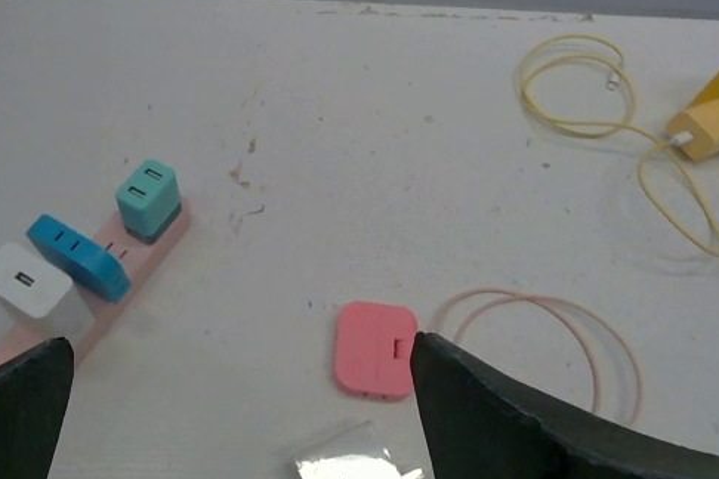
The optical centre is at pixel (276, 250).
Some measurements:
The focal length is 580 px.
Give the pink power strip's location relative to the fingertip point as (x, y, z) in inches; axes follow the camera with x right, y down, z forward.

[-3.5, -0.7, 10.2]

